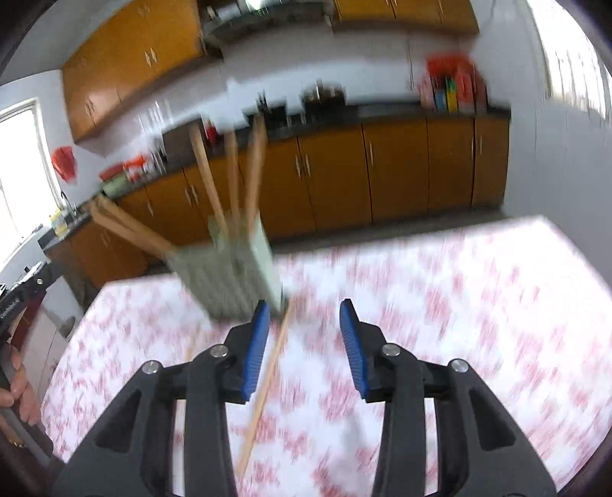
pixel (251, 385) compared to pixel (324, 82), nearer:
pixel (251, 385)
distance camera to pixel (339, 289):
0.4 meters
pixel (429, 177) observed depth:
1.3 meters
